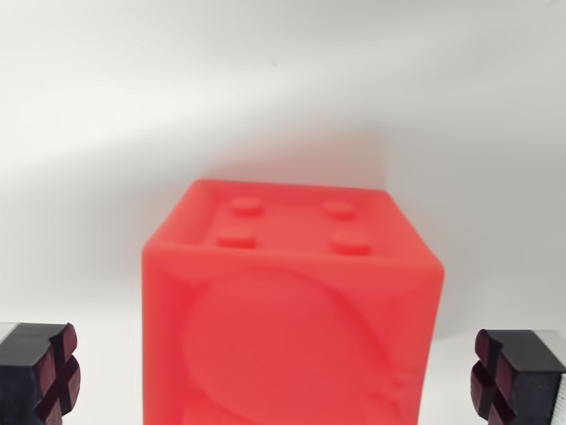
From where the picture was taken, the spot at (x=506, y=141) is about 0.13 m away.
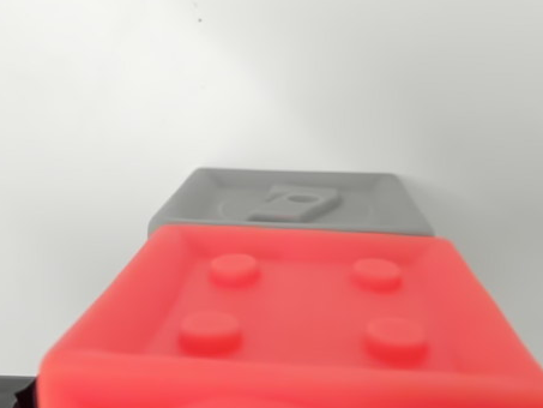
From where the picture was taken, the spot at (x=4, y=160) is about 0.17 m away.
